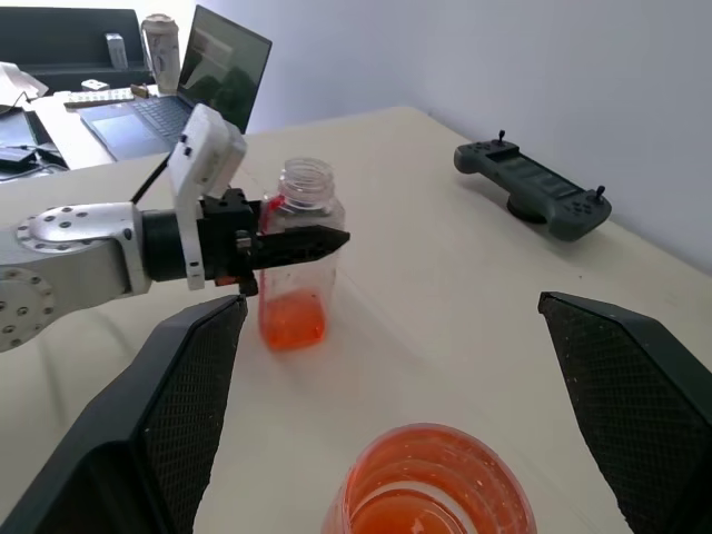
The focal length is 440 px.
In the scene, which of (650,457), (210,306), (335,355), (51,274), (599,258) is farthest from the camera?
(599,258)

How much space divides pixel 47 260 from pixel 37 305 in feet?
0.091

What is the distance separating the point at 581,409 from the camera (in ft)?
0.283

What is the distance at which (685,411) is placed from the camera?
0.061m

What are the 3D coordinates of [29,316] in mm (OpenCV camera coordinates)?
(-182, 28, 247)

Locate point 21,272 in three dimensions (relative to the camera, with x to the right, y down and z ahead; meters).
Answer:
(-0.179, 0.003, 0.237)

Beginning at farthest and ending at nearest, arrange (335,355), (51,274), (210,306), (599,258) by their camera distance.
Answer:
(599,258) > (335,355) > (51,274) > (210,306)

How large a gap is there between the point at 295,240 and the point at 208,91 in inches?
35.35

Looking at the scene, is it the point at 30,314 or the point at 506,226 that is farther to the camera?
the point at 506,226

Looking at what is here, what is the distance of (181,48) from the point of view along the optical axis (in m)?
1.127

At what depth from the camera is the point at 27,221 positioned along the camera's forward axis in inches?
10.42

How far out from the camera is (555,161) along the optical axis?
64.1 centimetres

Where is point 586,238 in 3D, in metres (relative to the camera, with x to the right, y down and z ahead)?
(0.303, -0.037, 0.558)

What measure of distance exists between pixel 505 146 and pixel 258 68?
22.09 inches

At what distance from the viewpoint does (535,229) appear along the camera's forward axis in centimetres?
56.1

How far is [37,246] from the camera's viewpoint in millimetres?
250

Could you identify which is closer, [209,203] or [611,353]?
[611,353]

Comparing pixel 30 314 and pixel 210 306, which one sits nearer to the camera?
pixel 210 306

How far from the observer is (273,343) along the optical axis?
37.0 cm

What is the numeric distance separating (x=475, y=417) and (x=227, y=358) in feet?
0.986

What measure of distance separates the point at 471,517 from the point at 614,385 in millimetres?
160

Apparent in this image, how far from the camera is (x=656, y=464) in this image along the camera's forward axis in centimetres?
6.6

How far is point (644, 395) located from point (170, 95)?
50.00 inches
